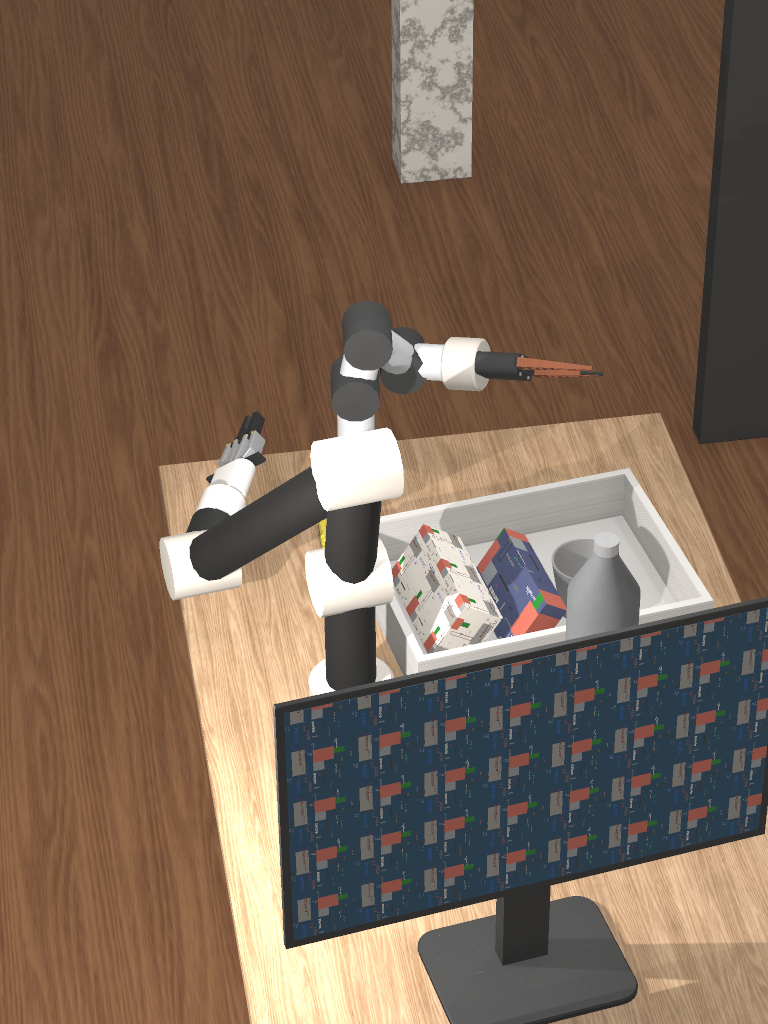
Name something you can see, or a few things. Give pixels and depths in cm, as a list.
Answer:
- monitor (522, 800): 286.6 cm

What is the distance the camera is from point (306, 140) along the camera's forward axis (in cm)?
614.9

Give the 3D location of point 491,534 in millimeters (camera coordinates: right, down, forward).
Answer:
(147, 31, 3652)

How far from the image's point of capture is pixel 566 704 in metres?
2.801

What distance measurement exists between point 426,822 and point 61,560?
2197 millimetres

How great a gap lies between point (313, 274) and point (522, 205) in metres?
0.535

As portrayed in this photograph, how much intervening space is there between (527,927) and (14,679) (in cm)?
185.4

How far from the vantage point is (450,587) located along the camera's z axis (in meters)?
3.420

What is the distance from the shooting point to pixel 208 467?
3.805 metres

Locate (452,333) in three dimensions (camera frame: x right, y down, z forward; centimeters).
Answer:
(14.2, -36.9, 551.1)

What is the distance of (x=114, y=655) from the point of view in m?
4.713

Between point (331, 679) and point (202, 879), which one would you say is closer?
point (331, 679)

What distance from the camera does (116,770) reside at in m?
4.479

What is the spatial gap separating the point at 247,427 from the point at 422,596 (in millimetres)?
380

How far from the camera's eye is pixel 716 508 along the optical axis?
16.516 feet

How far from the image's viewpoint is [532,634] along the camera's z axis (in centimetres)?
339.1

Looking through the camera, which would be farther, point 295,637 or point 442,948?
point 295,637

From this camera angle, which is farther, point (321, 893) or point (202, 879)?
point (202, 879)
